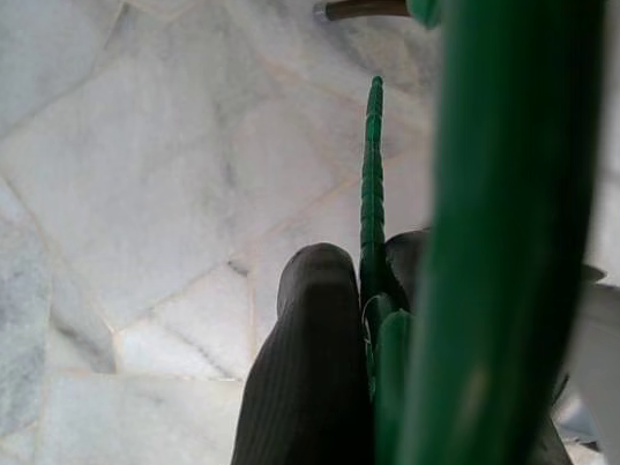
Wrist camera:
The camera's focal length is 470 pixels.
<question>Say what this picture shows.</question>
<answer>Dark, rounded gripper fingers are close to a slim, segmented green object, with a blurry green shape in the foreground.</answer>
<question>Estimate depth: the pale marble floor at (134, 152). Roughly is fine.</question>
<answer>Approximately 66 cm.</answer>
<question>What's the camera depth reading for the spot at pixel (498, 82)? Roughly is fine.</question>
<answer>It's about 13 cm away.</answer>
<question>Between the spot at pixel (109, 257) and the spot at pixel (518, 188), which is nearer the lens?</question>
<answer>I'd say the spot at pixel (518, 188).</answer>
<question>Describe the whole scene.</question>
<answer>A slim green object with a segmented, tapering end extends up between two dark, rounded fingers, and a thick, blurred green shape covers much of the right side. Behind them is a pale, veined stone surface made of irregular pieces. Part of a brown item with a greyish tip shows at the top edge.</answer>
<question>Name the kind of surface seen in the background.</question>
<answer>Pale marble or stone tiling</answer>
